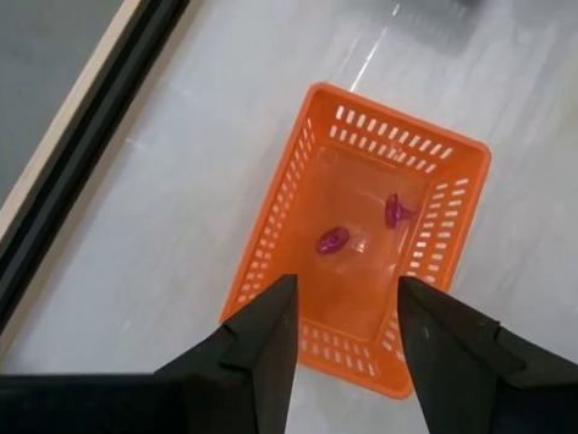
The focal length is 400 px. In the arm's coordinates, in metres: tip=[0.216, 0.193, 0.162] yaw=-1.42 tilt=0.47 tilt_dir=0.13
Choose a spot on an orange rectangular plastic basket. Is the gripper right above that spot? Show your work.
Orange rectangular plastic basket: pixel (365, 239)
Where the gripper would land: (327, 280)
Error right in the image ≈ 0.027 m
Error up in the image ≈ 0.029 m
Image right, in the arm's axes = (cos(yaw), sin(yaw)) = (cos(-1.42), sin(-1.42)) = (0.150, -0.989)
Image up, in the arm's axes = (-sin(yaw), cos(yaw)) = (0.989, 0.150)
Move = error right * image right + error up * image up = 0.027 * (0.150, -0.989) + 0.029 * (0.989, 0.150) = (0.033, -0.022) m
New position = tip + move = (0.216, 0.193) + (0.033, -0.022) = (0.249, 0.171) m
Length of the move = sqrt(0.033^2 + (-0.022)^2) = 0.040 m
Lined up (within 0.02 m)? 0.040 >= 0.02, so no
